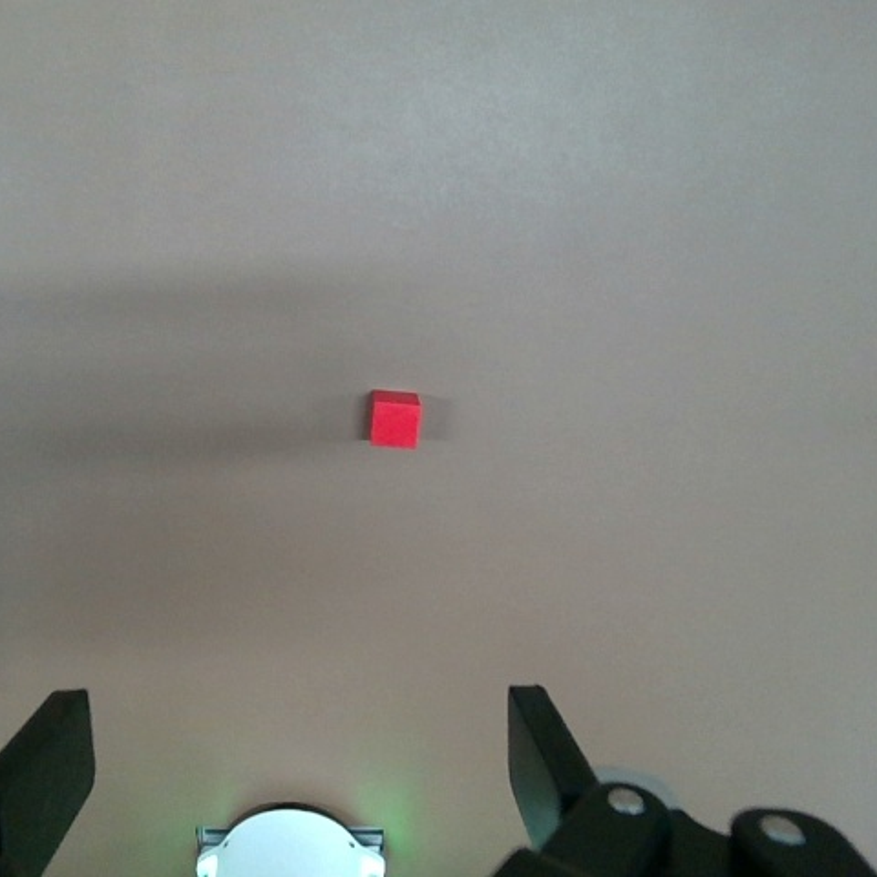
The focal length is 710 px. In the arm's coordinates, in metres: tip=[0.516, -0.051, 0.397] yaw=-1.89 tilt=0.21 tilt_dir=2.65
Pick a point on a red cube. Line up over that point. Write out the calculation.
Red cube: at (391, 419)
Where the gripper would land: (345, 352)
Offset right in the picture ≈ 0.035 m
Offset up in the picture ≈ -0.044 m
Picture right, in the arm's axes = (cos(yaw), sin(yaw)) = (cos(-1.89), sin(-1.89)) = (-0.314, -0.949)
Picture up, in the arm's axes = (-sin(yaw), cos(yaw)) = (0.949, -0.314)
Move = offset right · picture right + offset up · picture up = 0.035 · (-0.314, -0.949) + (-0.044) · (0.949, -0.314) = (-0.053, -0.019) m
New position = tip + move = (0.516, -0.051) + (-0.053, -0.019) = (0.463, -0.070) m
Distance to move = √((-0.053)² + (-0.019)²) = 0.056 m
Lined up to begin with (within 0.02 m)? 0.056 ≥ 0.02, so no
